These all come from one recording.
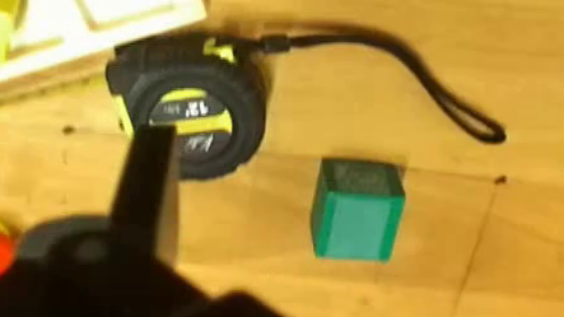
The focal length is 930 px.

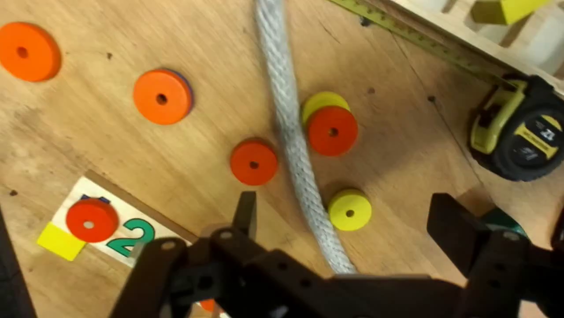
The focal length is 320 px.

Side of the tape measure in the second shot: right.
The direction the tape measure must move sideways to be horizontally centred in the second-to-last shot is right.
